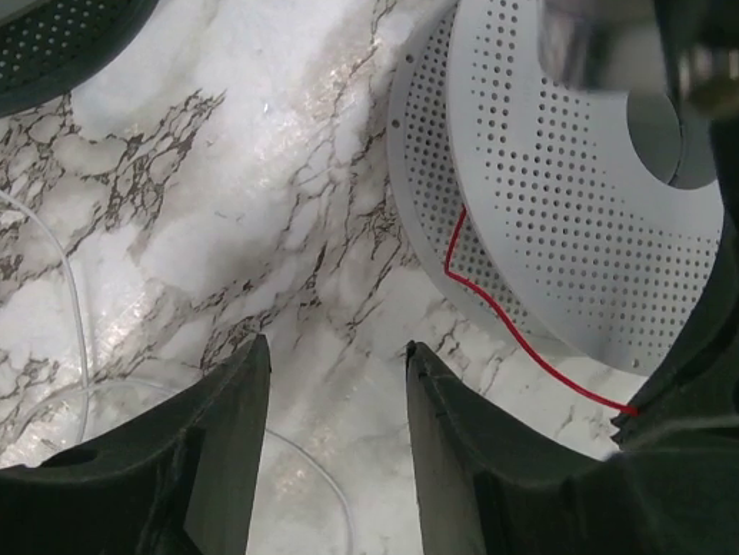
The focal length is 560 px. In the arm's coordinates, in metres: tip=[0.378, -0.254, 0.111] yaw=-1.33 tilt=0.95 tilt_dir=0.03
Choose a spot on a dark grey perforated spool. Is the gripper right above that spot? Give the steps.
Dark grey perforated spool: pixel (12, 67)
Spot straight below the gripper: (286, 340)
Gap right in the picture ≈ -0.103 m
Gap up in the picture ≈ 0.101 m
Picture right, in the arm's axes = (cos(yaw), sin(yaw)) = (cos(-1.33), sin(-1.33)) = (0.238, -0.971)
Picture up, in the arm's axes = (-sin(yaw), cos(yaw)) = (0.971, 0.238)
Move = gap right × picture right + gap up × picture up = -0.103 × (0.238, -0.971) + 0.101 × (0.971, 0.238) = (0.074, 0.124) m
Target = tip + move = (0.378, -0.254) + (0.074, 0.124) = (0.452, -0.130) m
Length of the move = √(0.074² + 0.124²) = 0.144 m
Lined up (within 0.02 m)? 0.144 ≥ 0.02, so no
